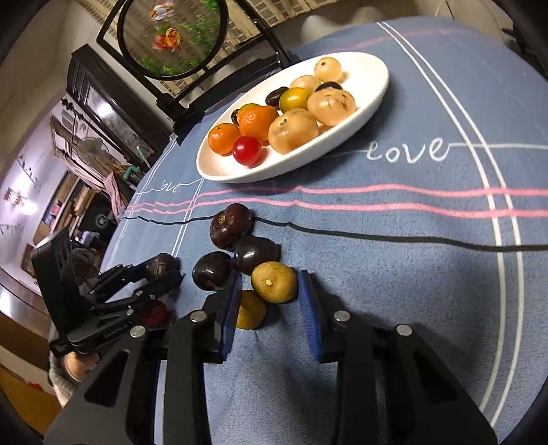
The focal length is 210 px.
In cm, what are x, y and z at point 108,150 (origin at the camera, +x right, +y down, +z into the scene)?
(-169.9, -76.0, 160.3)

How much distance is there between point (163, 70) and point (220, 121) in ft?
0.979

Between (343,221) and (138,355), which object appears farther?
(343,221)

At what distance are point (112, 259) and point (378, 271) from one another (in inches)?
20.75

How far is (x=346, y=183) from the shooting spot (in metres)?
0.143

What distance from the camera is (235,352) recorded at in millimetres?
121

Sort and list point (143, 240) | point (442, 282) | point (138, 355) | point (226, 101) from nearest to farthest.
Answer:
point (138, 355)
point (442, 282)
point (143, 240)
point (226, 101)

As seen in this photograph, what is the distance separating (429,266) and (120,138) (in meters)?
2.096

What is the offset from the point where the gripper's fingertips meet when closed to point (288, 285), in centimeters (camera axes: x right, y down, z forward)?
(0.9, -0.1, -1.3)

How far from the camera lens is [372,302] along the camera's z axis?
0.093 m

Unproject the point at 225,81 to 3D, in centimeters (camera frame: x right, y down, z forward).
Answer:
(-10.6, -32.7, 39.9)

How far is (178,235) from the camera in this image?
9.71 inches

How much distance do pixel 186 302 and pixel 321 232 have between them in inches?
5.34

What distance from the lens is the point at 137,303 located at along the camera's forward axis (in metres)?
0.149

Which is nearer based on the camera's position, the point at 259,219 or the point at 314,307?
the point at 314,307

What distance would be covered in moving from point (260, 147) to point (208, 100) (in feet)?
1.228

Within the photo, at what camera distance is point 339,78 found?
210mm

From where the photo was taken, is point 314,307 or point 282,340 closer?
point 314,307

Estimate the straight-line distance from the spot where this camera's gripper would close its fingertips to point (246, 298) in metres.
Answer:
0.021

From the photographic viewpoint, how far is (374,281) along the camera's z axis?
98 millimetres

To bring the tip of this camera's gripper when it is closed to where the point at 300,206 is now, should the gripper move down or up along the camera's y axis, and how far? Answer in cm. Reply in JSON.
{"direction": "up", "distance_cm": 5.0}

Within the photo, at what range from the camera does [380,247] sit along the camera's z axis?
10.5 cm

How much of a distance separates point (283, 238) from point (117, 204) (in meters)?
2.215

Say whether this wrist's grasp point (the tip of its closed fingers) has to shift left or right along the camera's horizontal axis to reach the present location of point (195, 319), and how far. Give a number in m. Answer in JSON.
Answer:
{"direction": "left", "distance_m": 0.031}

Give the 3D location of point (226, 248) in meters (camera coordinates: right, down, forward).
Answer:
(-0.037, 0.020, 0.170)

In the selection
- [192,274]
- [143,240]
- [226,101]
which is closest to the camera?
[192,274]

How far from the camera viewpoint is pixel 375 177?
12.9cm
